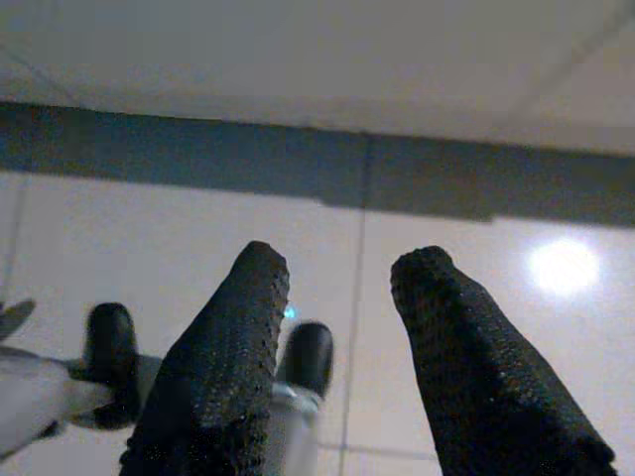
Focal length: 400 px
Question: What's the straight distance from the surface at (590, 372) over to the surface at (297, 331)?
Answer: Estimated: 17.9 inches.

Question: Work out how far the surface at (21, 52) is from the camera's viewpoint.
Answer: It's about 18.0 inches away.

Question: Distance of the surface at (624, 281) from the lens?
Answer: About 24.4 inches.

